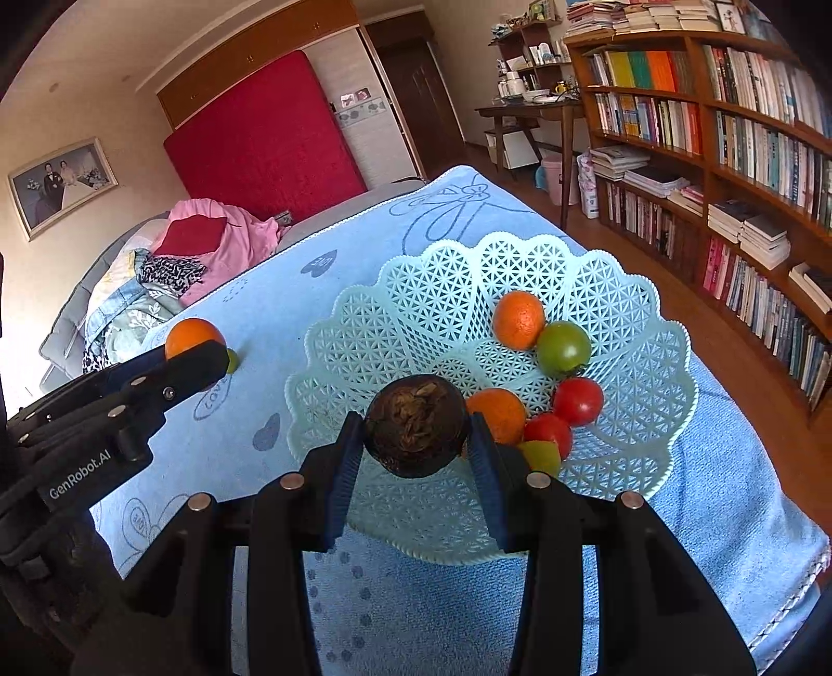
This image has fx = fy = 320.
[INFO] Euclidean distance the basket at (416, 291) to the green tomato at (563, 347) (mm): 117
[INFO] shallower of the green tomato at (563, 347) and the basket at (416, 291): green tomato
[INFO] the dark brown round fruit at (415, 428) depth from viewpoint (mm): 108
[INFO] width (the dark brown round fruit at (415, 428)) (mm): 41
